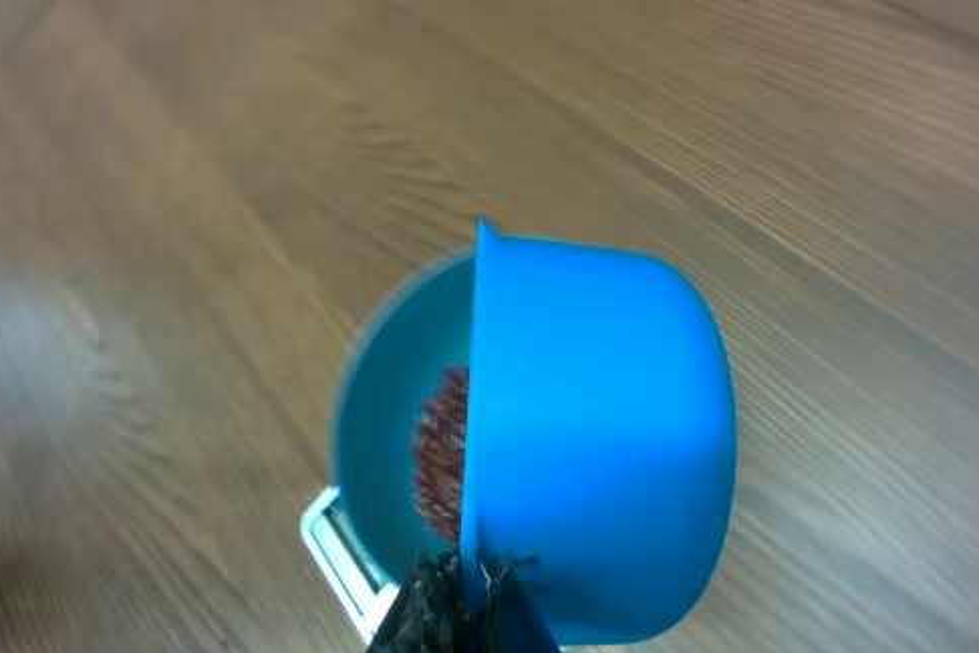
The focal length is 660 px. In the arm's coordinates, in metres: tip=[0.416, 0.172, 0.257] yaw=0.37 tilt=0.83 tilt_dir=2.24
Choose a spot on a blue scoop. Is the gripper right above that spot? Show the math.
Blue scoop: pixel (577, 323)
Going straight down, the gripper lands at: (640, 599)
Error right in the image: about 0.016 m, ignoring height (the point only appears left of the landing spot because of the viewpoint)
Error up in the image: about 0.043 m
Image right, in the arm's axes = (cos(yaw), sin(yaw)) = (cos(0.37), sin(0.37)) = (0.932, 0.362)
Image up, in the arm's axes = (-sin(yaw), cos(yaw)) = (-0.362, 0.932)
Move = error right * image right + error up * image up = 0.016 * (0.932, 0.362) + 0.043 * (-0.362, 0.932) = (-0.001, 0.046) m
New position = tip + move = (0.416, 0.172) + (-0.001, 0.046) = (0.415, 0.218) m
Distance to move = sqrt((-0.001)^2 + 0.046^2) = 0.046 m
Lined up (within 0.02 m)? 0.046 >= 0.02, so no
